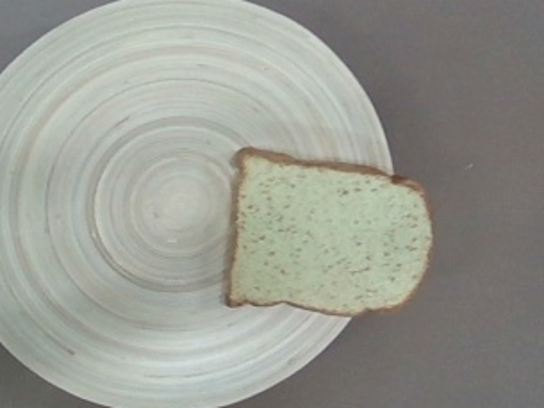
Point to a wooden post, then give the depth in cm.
I can't see the wooden post here.
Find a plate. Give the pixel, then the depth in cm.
(104, 207), 48.5 centimeters
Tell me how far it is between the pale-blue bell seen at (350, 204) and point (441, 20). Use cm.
There isn't a pale-blue bell in this view.
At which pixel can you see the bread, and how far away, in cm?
(330, 234), 48.8 centimeters
